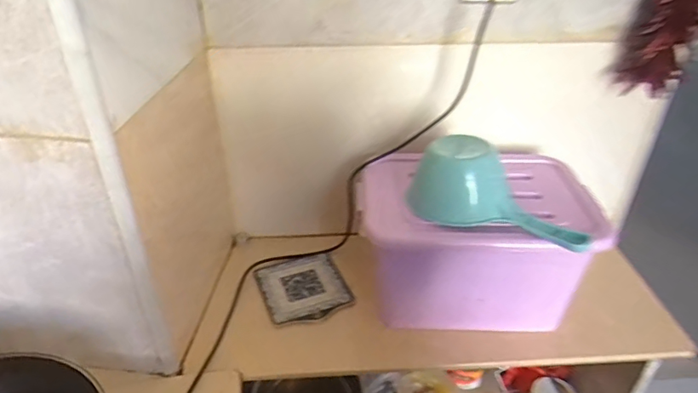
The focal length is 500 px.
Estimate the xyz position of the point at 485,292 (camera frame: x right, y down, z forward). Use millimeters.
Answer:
(210, 147, 764)

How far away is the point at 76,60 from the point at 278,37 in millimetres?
413

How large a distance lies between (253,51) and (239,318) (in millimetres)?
458

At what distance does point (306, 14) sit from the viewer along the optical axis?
2.651 ft

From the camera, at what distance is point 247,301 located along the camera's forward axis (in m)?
0.874

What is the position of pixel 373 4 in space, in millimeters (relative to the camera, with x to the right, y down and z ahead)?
(38, -304, 789)

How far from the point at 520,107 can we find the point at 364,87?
39.8 cm

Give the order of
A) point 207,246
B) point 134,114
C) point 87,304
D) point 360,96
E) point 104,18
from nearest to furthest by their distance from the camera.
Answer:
point 104,18 → point 134,114 → point 87,304 → point 207,246 → point 360,96

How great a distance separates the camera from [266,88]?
915 millimetres

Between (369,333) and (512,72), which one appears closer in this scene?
(369,333)

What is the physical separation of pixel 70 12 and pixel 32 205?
0.823 feet

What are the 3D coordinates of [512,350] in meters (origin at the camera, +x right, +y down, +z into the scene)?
(0.266, 0.251, 0.812)

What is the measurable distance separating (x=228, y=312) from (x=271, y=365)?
0.142 meters

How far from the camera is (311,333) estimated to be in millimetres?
819

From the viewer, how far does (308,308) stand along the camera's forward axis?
0.854 metres

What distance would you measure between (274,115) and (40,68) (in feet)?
1.629

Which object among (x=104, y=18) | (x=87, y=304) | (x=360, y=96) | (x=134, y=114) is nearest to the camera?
(x=104, y=18)

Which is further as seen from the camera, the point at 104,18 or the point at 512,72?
the point at 512,72

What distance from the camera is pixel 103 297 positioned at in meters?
0.658

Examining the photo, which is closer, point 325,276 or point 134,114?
point 134,114

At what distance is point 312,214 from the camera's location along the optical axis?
1074 mm

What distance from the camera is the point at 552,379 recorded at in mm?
1100

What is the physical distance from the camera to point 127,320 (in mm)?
676
